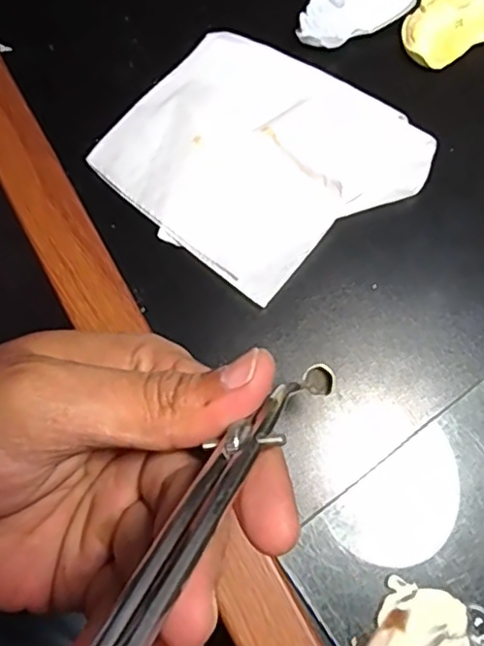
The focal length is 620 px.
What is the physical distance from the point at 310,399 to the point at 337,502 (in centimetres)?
3.6

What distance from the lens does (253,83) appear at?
25.3cm

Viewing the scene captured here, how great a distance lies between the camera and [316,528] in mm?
212

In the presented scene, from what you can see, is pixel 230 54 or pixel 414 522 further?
pixel 230 54

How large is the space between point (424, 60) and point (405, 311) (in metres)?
0.109

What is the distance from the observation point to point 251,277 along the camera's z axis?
232 mm

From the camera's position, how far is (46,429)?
15.5cm

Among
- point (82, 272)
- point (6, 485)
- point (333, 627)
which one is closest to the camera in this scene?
point (6, 485)

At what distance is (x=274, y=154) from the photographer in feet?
0.794

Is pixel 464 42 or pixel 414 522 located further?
pixel 464 42

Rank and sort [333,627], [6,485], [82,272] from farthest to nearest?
[82,272] → [333,627] → [6,485]

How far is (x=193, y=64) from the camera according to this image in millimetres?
257

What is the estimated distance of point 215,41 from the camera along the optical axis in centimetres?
25.8

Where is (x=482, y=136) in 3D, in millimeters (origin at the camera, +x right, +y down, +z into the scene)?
(102, -79, 254)

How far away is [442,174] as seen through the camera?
0.246m

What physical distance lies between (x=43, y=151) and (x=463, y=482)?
204mm

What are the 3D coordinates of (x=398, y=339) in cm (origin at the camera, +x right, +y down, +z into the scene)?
(5.9, 0.6, 23.1)

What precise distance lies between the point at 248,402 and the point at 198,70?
0.528ft

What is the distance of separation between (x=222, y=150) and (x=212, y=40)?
51mm

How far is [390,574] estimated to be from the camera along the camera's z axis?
0.206 metres

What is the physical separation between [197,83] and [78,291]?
98 millimetres

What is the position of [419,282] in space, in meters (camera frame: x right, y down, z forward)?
(0.069, -0.016, 0.237)

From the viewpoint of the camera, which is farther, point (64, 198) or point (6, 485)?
point (64, 198)
